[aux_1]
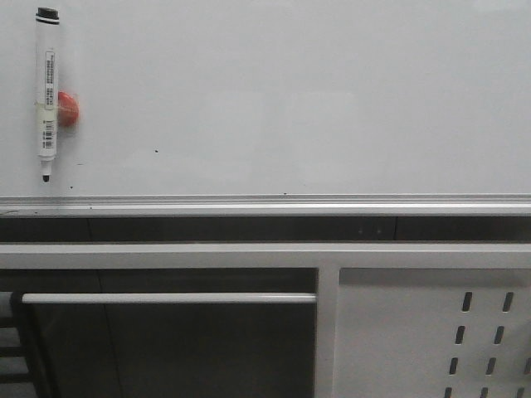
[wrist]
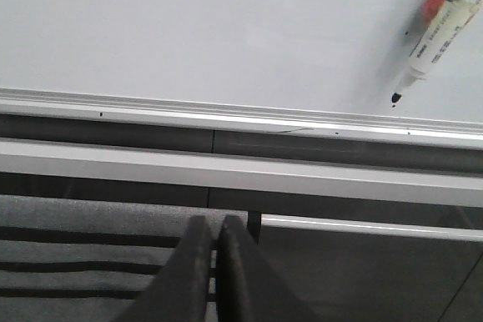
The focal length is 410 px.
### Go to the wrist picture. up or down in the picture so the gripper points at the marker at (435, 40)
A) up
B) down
A)

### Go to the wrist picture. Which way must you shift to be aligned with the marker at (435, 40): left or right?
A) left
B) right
B)

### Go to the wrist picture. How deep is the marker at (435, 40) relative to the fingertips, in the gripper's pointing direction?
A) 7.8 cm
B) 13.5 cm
B)

